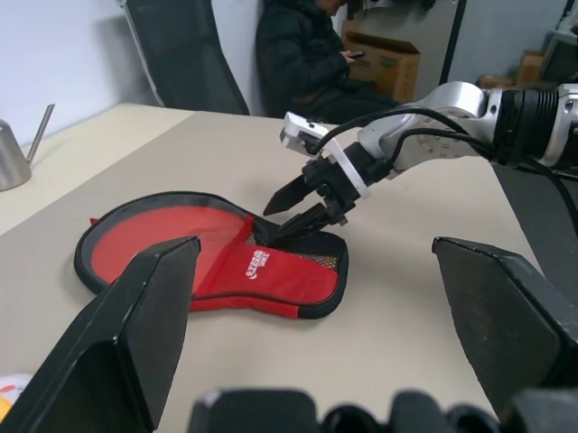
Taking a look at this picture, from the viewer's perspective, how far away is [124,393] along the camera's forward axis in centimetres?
6.3

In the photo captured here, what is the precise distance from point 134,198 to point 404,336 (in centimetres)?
36.0

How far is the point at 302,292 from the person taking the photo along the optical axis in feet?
1.011

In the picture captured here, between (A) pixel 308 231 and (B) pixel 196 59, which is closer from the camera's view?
(A) pixel 308 231

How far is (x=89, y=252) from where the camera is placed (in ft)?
1.176

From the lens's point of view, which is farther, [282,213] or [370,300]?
[282,213]

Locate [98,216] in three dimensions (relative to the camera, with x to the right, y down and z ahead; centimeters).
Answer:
(-22.7, -0.2, 42.5)

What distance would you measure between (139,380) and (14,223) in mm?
461

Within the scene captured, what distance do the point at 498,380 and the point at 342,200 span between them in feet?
0.912

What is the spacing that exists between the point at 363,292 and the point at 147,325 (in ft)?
0.933

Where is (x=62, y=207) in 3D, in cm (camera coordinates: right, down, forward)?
(-28.4, -1.4, 44.5)

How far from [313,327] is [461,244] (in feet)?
0.722

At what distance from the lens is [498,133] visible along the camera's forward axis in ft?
0.956

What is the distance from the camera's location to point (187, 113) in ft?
2.570

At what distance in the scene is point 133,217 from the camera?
16.20 inches

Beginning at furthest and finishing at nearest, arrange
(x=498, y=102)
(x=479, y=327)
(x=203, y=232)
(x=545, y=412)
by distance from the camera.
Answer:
(x=203, y=232) → (x=498, y=102) → (x=479, y=327) → (x=545, y=412)

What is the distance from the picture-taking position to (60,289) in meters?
0.324

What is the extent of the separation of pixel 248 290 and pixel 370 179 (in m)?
0.157

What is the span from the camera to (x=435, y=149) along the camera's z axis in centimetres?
32.4

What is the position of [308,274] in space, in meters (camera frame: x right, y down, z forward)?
(0.017, 0.052, 0.328)

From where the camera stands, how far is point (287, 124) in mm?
341

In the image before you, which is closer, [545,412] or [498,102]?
[545,412]

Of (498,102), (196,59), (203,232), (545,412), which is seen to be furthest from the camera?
(196,59)
